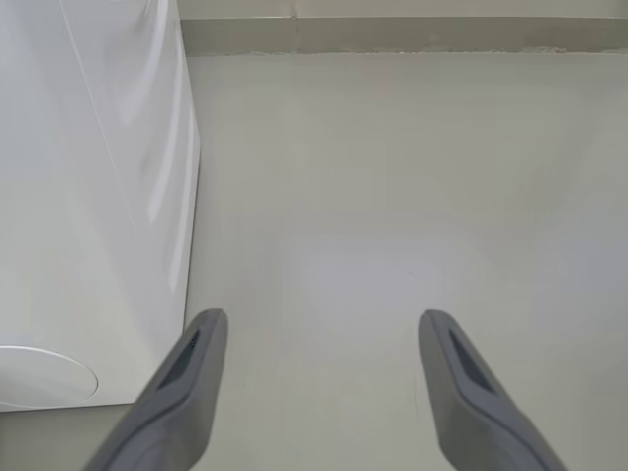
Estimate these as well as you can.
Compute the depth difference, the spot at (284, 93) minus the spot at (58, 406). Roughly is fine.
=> 44cm
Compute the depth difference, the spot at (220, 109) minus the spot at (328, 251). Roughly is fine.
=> 22cm
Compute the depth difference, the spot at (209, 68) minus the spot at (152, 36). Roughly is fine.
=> 50cm
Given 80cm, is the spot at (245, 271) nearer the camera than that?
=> Yes
